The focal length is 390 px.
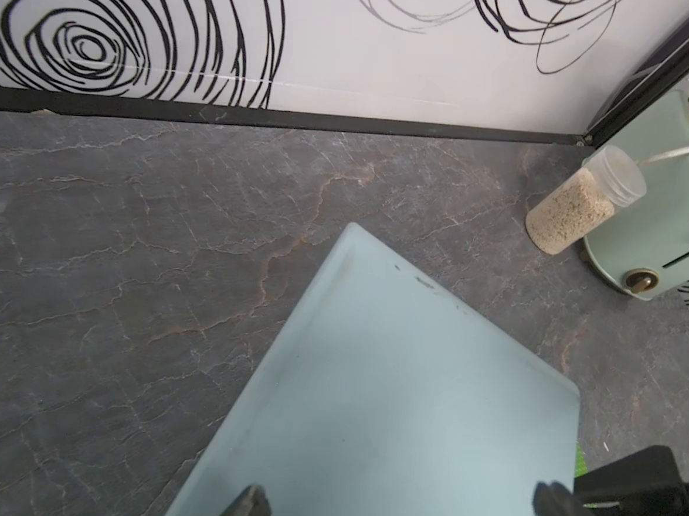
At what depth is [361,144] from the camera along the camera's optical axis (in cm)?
43.5

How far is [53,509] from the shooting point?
0.224m

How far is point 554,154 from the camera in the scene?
0.591 m

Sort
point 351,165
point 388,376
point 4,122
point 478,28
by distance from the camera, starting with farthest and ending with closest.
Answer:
point 478,28 > point 351,165 > point 4,122 > point 388,376

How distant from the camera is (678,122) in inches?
16.73

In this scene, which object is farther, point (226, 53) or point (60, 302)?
point (226, 53)

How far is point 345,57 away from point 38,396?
1.208ft

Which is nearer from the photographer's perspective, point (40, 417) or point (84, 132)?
point (40, 417)

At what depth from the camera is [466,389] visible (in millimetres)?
145

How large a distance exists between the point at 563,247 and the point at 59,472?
0.501 m

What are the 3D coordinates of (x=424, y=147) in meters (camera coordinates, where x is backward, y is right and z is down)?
(-0.475, 0.099, -0.124)

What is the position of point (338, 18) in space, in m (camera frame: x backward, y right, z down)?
(-0.393, -0.003, -0.214)

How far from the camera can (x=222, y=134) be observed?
0.373 m

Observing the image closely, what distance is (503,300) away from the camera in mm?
409

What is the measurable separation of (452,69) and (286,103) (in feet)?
0.695

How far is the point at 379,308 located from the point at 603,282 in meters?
0.487

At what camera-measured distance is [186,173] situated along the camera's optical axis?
343mm

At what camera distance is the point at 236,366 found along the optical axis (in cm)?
28.7

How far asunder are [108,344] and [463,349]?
225 millimetres

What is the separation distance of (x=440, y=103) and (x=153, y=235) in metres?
0.387

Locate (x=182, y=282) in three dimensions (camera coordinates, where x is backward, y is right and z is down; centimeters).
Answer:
(-30.2, -11.2, 1.7)

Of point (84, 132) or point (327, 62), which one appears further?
point (327, 62)

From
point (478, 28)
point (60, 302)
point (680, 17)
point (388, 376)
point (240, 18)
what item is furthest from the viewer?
point (680, 17)
